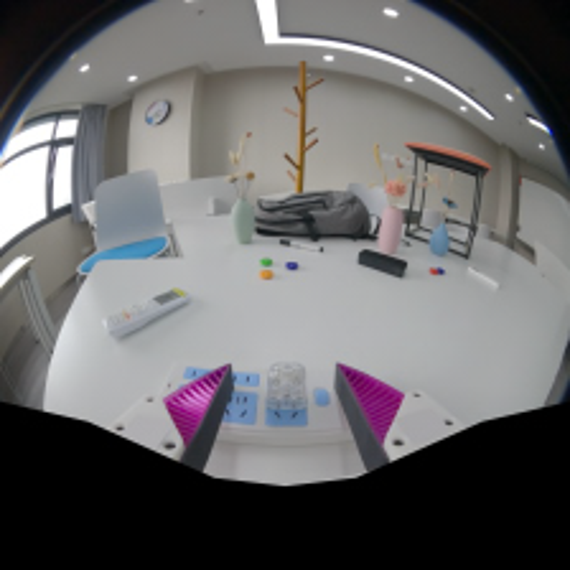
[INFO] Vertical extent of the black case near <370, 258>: 3.6 cm
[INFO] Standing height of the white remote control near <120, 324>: 2.9 cm
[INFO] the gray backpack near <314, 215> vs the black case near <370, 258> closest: the black case
